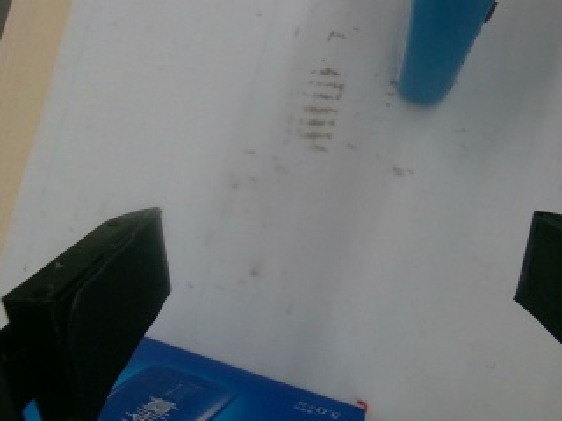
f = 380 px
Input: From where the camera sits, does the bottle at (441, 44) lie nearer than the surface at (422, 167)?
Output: yes
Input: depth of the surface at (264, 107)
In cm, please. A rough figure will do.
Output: I'd estimate 33 cm.
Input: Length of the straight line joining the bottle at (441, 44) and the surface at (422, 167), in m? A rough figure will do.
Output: roughly 0.11 m
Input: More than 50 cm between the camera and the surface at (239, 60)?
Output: no
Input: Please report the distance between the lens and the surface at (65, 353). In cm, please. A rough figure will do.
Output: Roughly 6 cm from the viewpoint.
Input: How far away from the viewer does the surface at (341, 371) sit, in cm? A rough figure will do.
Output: The camera is 30 cm from the surface at (341, 371).
